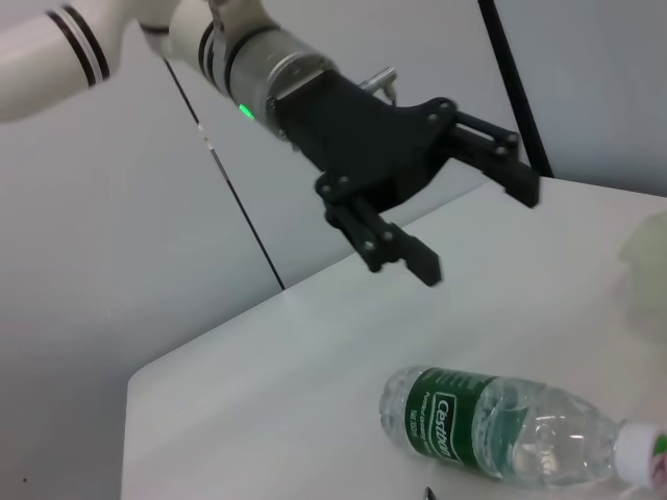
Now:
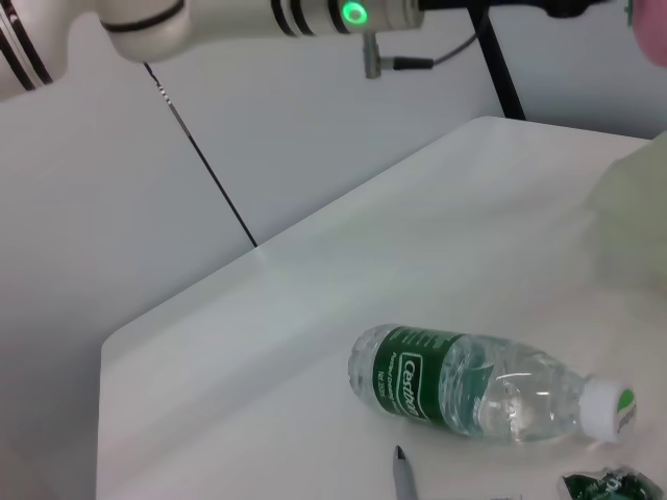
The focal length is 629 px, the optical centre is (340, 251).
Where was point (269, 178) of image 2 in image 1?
[301, 223]
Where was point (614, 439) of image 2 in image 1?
[649, 484]
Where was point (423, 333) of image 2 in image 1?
[457, 374]
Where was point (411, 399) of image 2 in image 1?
[443, 439]
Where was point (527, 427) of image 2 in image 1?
[561, 470]
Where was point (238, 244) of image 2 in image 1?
[265, 285]
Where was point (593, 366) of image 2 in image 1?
[626, 415]
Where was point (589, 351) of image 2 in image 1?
[621, 400]
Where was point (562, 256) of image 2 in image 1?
[592, 308]
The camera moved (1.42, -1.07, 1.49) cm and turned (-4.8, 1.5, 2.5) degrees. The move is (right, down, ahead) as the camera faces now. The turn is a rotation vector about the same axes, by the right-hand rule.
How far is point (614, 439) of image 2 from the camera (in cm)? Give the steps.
In image 1: (649, 484)
Lens distortion: small
With the camera's turn undone = (649, 484) rotated by (4.8, -1.5, -2.5) degrees = (630, 411)
Shift in y = 411 - 439 = -28 px
Pixels from centre = 411 - 251 = 160 px
Depth = (focal length × move down - pixels from centre × move ahead) / shift = (629 × (-1.07) - 160 × 1.49) / (-28) = (-673.03 - 238.4) / (-28) = -911.43 / (-28) = 32.6 cm
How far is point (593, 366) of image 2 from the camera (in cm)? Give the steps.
In image 1: (626, 415)
Lens distortion: small
With the camera's turn undone = (626, 415) rotated by (4.8, -1.5, -2.5) degrees = (607, 346)
Shift in y = 346 - 366 = -20 px
Pixels from centre = 346 - 251 = 95 px
Depth = (focal length × move down - pixels from centre × move ahead) / shift = (629 × (-1.07) - 95 × 1.49) / (-20) = (-673.03 - 141.55) / (-20) = -814.58 / (-20) = 40.7 cm
